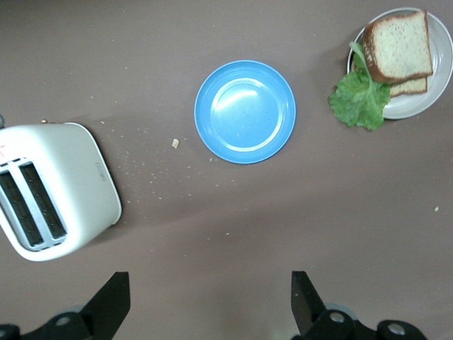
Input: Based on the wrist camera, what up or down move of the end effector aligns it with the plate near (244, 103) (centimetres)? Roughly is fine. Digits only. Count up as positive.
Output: 17
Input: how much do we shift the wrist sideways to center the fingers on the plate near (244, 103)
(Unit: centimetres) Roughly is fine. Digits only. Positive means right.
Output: 4
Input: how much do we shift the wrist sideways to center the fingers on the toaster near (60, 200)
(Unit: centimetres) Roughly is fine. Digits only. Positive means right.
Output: -25
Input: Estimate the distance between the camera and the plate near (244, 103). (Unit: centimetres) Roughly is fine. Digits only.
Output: 55
